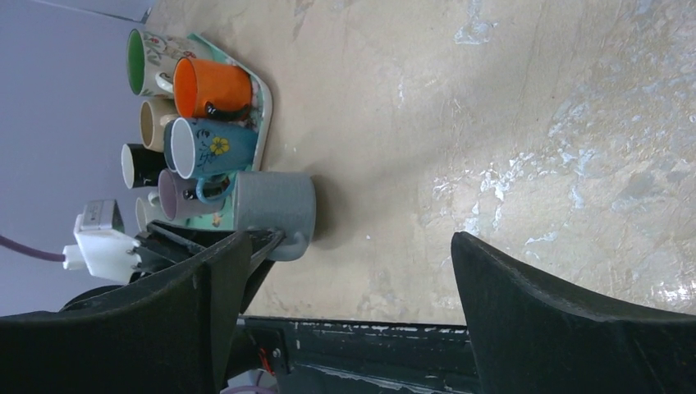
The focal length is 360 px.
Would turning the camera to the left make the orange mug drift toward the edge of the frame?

no

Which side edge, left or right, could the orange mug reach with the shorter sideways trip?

left

